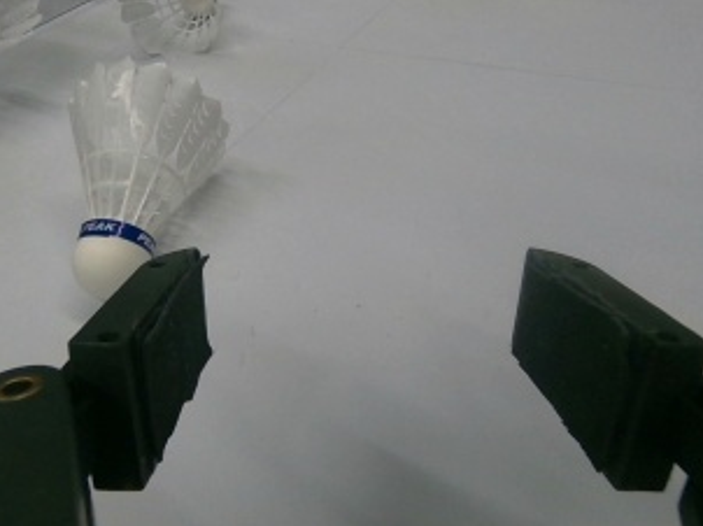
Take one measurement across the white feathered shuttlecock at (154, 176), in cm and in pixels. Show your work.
Real span ~ 4.4 cm
Opposite edges: (84, 179), (207, 175)
Apparent span = sqrt((207 - 84)**2 + (179 - 175)**2) = 123 px
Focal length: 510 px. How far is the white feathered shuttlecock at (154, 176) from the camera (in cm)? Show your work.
Distance from the camera = focal length * real span / apparent span = 510 * 4.4 / 123 = 18.2 cm
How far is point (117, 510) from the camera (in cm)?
13.0
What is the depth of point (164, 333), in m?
0.077
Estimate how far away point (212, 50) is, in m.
0.320
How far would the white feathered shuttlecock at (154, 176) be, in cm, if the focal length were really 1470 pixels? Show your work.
Distance from the camera = focal length * real span / apparent span = 1470 * 4.4 / 123 = 52.6 cm
